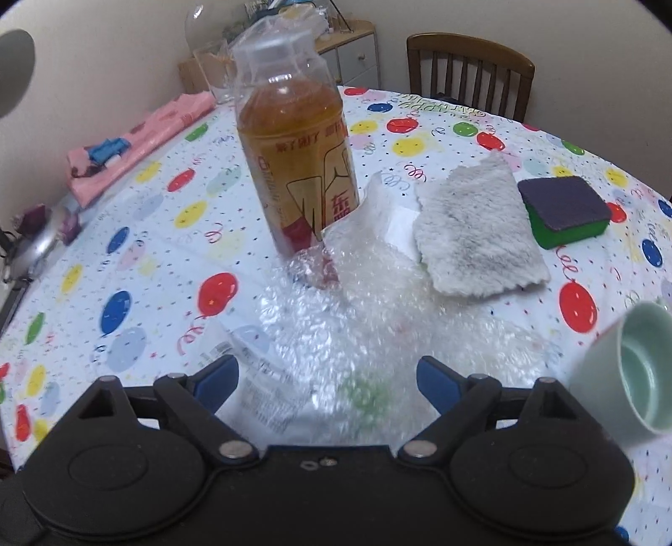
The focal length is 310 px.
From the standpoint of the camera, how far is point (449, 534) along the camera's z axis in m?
0.034

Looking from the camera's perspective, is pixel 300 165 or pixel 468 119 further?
pixel 468 119

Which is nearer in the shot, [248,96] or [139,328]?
[248,96]

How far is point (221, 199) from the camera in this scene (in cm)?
34.7

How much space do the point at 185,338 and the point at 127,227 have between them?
0.227 meters

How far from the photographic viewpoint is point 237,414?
6.20 inches

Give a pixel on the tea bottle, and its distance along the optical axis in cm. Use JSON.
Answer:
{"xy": [294, 147], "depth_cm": 15.4}

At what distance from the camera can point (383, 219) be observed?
27.0 cm

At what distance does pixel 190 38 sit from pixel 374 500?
947 mm

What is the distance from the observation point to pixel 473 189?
23.7 centimetres

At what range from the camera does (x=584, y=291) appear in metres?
0.210

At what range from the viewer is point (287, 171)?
0.165m

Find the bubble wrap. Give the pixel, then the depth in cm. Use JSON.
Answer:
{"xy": [378, 294], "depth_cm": 23.2}

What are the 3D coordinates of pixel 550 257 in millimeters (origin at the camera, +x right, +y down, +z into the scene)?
(204, -27, 236)

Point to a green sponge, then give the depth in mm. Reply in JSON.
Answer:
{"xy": [563, 210], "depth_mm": 230}

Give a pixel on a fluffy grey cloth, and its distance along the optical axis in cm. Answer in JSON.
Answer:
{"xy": [475, 235], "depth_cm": 22.2}

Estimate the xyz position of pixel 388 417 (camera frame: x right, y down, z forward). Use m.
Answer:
(0.038, 0.084, 0.187)

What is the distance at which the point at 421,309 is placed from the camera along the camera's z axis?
22.8cm

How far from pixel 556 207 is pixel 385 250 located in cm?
18.1

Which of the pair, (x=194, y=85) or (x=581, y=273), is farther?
(x=194, y=85)
